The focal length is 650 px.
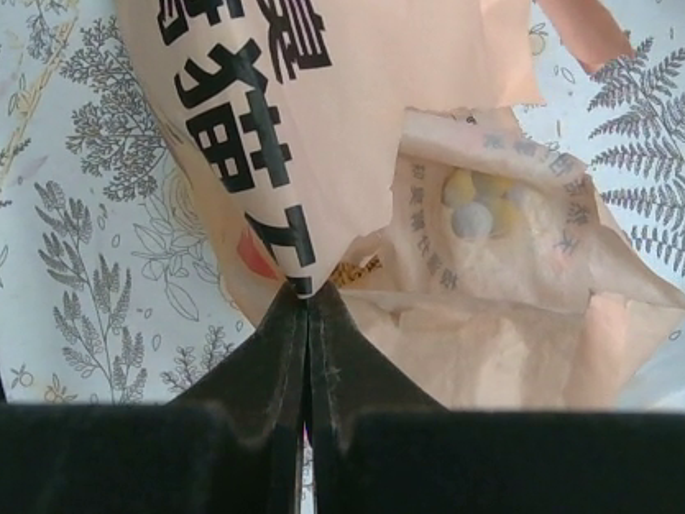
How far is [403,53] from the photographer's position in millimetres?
150

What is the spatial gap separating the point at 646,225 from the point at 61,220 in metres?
0.27

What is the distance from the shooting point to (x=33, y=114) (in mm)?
272

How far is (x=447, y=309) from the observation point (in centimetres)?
14.8

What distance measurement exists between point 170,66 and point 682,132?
272 mm

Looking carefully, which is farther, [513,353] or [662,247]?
[662,247]

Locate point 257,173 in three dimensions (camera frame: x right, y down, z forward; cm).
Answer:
(-1.6, -1.6, 11.8)

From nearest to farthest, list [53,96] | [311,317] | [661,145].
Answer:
[311,317] → [53,96] → [661,145]

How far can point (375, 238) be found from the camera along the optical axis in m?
0.15

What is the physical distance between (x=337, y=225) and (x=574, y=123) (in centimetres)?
21.4

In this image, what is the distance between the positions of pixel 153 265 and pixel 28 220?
5.7 centimetres

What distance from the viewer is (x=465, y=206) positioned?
154 mm

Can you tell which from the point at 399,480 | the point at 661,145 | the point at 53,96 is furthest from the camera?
the point at 661,145

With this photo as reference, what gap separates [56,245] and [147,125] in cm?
6.5

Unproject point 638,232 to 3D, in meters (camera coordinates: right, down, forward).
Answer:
(0.139, -0.012, 0.309)

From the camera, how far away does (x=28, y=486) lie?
32 mm

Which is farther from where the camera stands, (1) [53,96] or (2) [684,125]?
(2) [684,125]

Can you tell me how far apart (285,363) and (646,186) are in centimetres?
26.6

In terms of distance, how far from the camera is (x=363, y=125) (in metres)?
0.14

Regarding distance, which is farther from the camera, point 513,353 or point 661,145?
point 661,145

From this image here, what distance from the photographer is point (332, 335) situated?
108mm

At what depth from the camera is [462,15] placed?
0.16m

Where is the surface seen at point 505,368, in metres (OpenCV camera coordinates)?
(0.034, 0.023, 0.139)
